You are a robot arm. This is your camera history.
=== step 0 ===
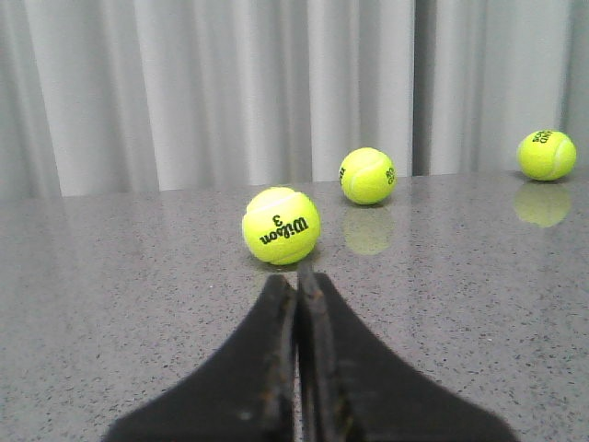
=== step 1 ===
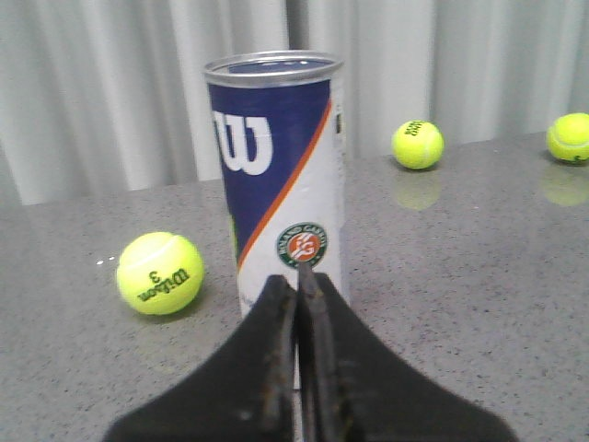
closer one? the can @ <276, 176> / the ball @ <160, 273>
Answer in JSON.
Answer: {"result": "can"}
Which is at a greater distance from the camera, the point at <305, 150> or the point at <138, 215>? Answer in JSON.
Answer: {"result": "point at <138, 215>"}
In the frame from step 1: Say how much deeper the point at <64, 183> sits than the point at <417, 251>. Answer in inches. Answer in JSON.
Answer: {"result_in": 7.0}
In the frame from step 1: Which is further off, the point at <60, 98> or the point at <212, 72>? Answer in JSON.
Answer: {"result": "point at <60, 98>"}
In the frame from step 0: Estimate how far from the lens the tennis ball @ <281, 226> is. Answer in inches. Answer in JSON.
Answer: {"result_in": 14.5}
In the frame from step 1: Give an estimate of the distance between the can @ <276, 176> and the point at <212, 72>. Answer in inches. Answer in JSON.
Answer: {"result_in": 2.3}
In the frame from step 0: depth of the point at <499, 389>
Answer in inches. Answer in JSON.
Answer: {"result_in": 9.4}
